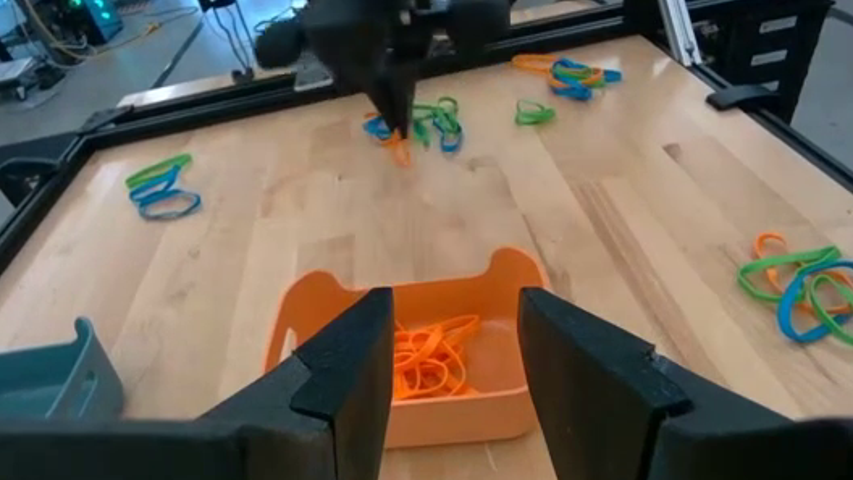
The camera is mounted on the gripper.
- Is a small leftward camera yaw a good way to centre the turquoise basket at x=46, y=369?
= yes
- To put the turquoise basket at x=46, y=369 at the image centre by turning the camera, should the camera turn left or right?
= left
